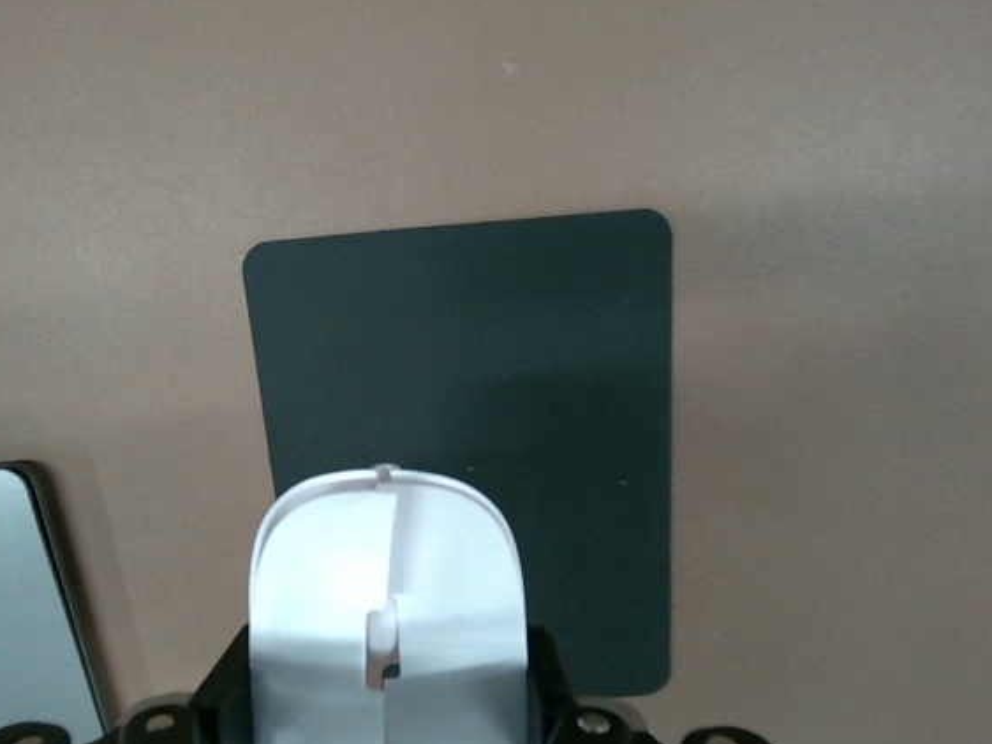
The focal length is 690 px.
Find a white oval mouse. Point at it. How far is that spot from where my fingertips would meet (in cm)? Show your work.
Where the fingertips would meet: at (394, 682), depth: about 16.4 cm
White oval mouse: at (390, 600), depth: about 13.0 cm
Forward = object depth - fingertip depth = 13.0 - 16.4 = -3.4 cm
Right of the fingertips: about 0.1 cm
Down from the fingertips: about -2.9 cm
Total distance = sqrt(forward^2 + right^2 + down^2) = sqrt((-3.4)^2 + 0.1^2 + (-2.9)^2) = 4.5 cm
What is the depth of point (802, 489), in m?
0.284
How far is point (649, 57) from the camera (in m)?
0.244
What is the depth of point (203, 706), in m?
0.122
